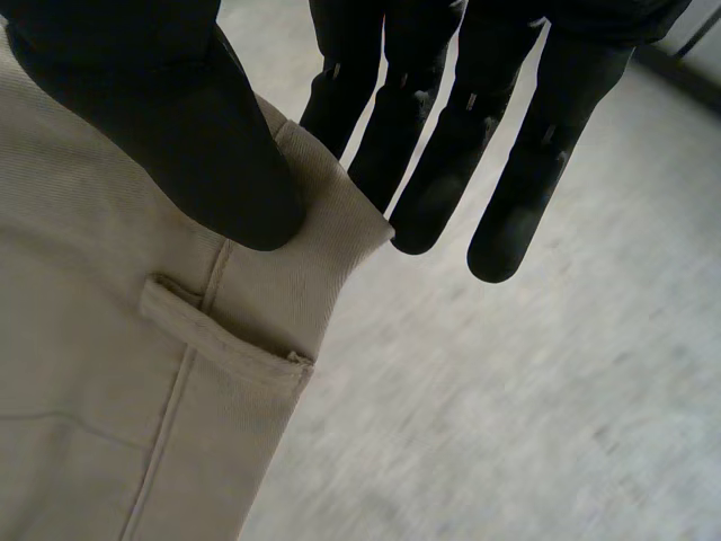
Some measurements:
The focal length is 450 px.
Query: Report the depth value at pixel (358, 428). Give it in centimetres.
Result: About 53.0 centimetres.
Query: Report the depth value at pixel (394, 506). Give it in centimetres.
Result: About 49.1 centimetres.
Query: Report the depth value at pixel (685, 301). Give it in centimetres.
Result: About 70.8 centimetres.
Query: Report the depth value at pixel (608, 395). Give it in centimetres.
Result: About 60.2 centimetres.
Query: Report the depth value at pixel (503, 320). Give it in centimetres.
Result: About 63.9 centimetres.
